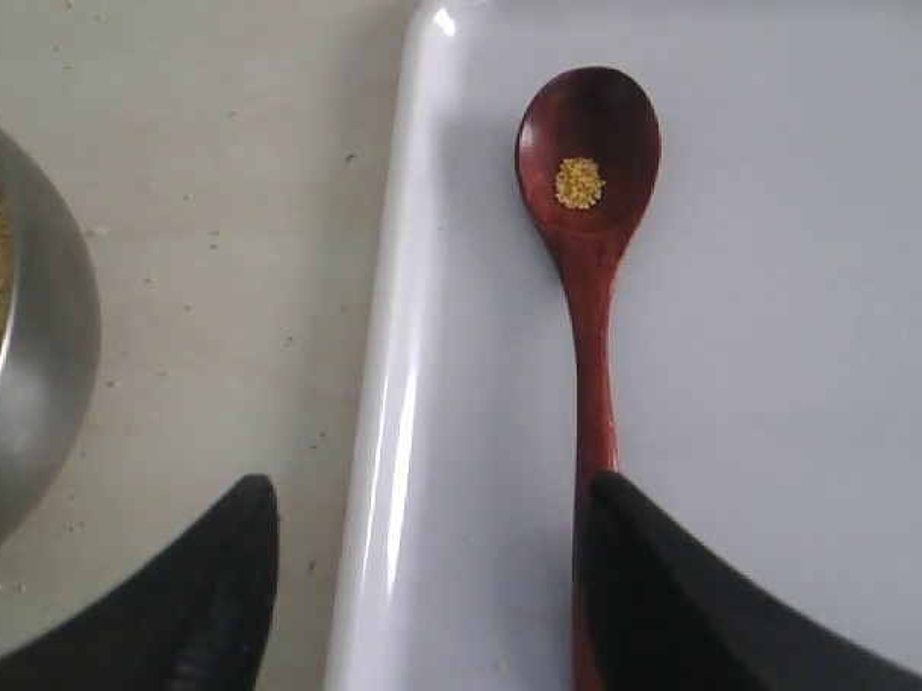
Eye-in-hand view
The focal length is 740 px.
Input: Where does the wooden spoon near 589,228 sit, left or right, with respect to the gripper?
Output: Confirmed: right.
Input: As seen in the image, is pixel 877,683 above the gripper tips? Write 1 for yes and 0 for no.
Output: 0.
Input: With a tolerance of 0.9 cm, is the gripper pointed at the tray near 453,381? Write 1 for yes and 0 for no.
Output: 0
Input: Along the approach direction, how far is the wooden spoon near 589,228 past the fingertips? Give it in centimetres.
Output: 11.2 cm in the pointing direction.
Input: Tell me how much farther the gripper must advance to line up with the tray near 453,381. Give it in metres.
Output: That'd be 0.099 m.
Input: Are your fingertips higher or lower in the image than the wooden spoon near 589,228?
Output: The fingertips are lower in the image.
